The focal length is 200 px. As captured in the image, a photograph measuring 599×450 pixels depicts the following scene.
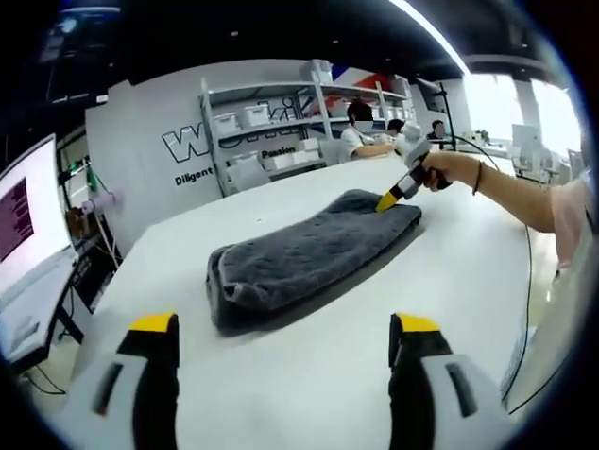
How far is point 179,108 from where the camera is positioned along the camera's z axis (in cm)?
191.9

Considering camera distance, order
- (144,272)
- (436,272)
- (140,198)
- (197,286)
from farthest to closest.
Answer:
(140,198)
(144,272)
(197,286)
(436,272)

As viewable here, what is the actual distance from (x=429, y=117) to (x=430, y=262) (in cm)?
564.5

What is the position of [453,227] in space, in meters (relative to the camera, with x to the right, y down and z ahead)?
(0.299, 0.004, 0.302)

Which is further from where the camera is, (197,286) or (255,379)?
(197,286)

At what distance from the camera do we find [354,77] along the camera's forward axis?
3182 millimetres

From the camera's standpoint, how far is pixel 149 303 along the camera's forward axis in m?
0.270

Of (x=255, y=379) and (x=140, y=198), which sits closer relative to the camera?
(x=255, y=379)

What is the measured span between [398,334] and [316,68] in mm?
3203

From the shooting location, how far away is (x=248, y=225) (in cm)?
55.6

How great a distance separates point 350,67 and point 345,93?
44.05 inches

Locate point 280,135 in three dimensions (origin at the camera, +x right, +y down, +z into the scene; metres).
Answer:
(-0.273, -1.274, 2.633)

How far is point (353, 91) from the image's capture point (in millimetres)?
2734

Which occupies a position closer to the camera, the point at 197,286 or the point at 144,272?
the point at 197,286

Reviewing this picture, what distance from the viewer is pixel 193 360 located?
163 mm

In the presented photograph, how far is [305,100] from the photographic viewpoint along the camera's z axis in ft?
8.837

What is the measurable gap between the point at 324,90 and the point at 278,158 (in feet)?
4.669

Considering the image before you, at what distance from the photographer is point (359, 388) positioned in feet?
0.384

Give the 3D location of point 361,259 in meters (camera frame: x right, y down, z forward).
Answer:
(0.086, 0.048, 0.264)

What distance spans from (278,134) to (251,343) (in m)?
2.819

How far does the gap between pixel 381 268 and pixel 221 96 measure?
8.126ft

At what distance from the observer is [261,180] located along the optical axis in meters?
1.686

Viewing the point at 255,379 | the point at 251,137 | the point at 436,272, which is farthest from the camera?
the point at 251,137
